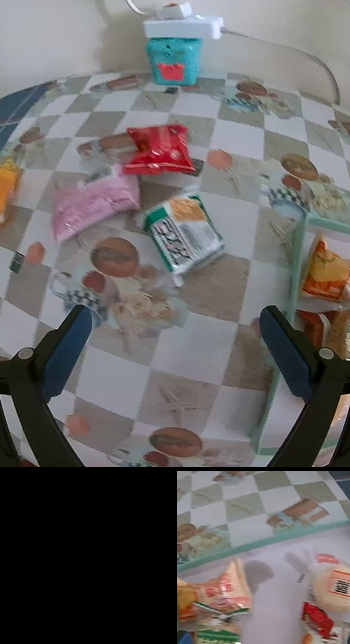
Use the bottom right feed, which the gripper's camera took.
Operator: At what distance from the camera does the small red packet seen at [316, 618] appear? (in cm) Number only.
Robot: 19.0
Operator: What's the grasp width for the small red packet seen at [316, 618]? (in cm) Number only.
Robot: 2.2
Operator: I'd like to know which is nearer the camera: the green-striped packet seen at [218, 636] or the orange pouch seen at [184, 601].
Robot: green-striped packet
